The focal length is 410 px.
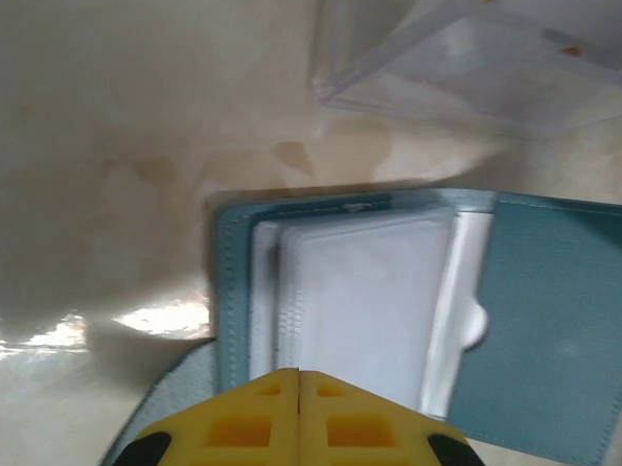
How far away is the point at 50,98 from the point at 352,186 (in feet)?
0.267

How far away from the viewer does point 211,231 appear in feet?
0.360

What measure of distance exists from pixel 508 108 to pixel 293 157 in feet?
0.283

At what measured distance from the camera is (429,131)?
0.135 metres

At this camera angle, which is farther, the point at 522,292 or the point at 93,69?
the point at 522,292

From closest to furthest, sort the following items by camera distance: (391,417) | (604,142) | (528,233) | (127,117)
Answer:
(391,417) → (127,117) → (528,233) → (604,142)

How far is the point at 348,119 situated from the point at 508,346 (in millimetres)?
105

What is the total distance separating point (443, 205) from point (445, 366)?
0.068 metres

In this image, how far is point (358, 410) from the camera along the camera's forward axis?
0.237 ft

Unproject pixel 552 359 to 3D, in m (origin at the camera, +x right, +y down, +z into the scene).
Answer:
(0.089, 0.047, 0.153)

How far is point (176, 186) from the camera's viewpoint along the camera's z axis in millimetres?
101

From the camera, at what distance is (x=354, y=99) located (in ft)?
0.387

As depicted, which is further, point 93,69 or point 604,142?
point 604,142

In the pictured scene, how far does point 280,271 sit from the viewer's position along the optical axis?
112mm

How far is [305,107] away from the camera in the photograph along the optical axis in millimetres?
112

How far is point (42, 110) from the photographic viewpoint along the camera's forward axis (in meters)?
0.083

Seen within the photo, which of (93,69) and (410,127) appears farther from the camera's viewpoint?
(410,127)

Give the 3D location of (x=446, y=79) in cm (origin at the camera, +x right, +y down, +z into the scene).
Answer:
(4.3, -4.8, 13.2)

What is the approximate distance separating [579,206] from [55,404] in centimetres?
16.7

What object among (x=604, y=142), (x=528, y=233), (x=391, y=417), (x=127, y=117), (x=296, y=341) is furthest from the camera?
(x=604, y=142)

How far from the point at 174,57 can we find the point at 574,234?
13.4 centimetres

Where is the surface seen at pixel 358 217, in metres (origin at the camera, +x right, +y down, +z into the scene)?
(0.013, -0.004, 0.120)

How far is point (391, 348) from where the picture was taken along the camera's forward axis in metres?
0.140
